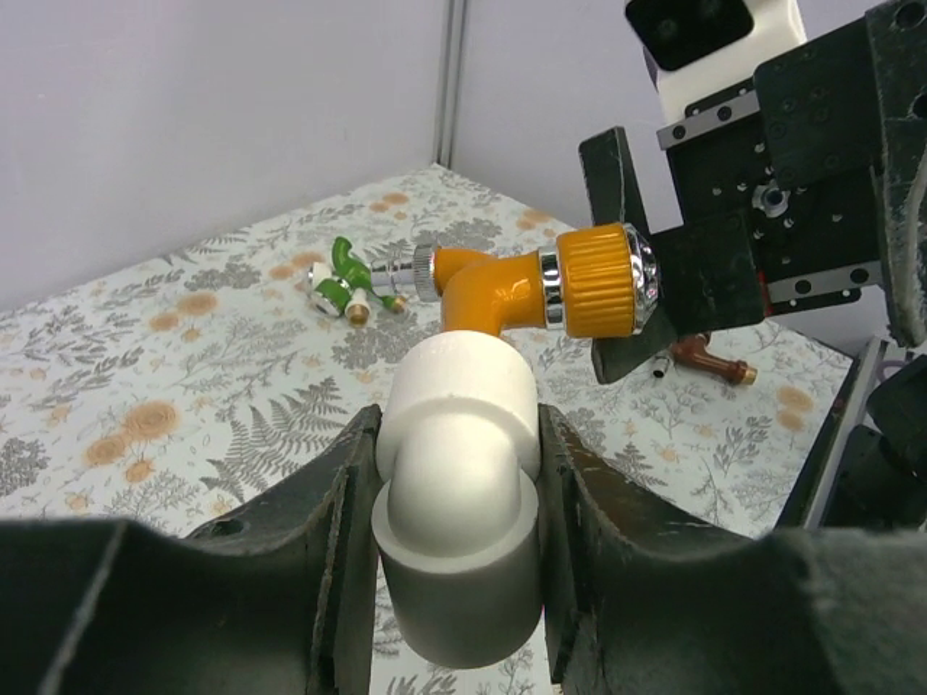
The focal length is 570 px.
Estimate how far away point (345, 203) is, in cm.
84.1
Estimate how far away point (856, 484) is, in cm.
50.6
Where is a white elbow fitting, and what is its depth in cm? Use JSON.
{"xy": [458, 448], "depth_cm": 10.8}
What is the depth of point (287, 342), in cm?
59.4
